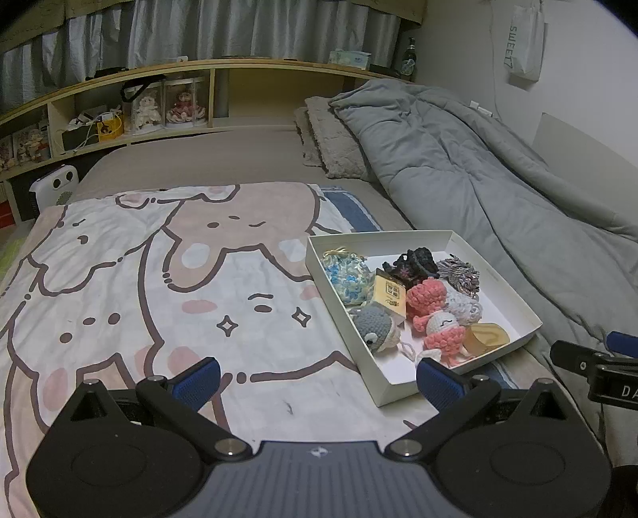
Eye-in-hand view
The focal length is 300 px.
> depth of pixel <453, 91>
about 104.2 cm
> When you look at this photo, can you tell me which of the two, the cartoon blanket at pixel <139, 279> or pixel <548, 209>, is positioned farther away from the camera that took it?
pixel <548, 209>
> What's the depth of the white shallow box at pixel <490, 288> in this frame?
about 48.1 cm
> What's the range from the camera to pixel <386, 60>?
about 119.3 cm
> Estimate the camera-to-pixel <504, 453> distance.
about 5.0 cm
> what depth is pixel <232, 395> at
about 29.8 cm
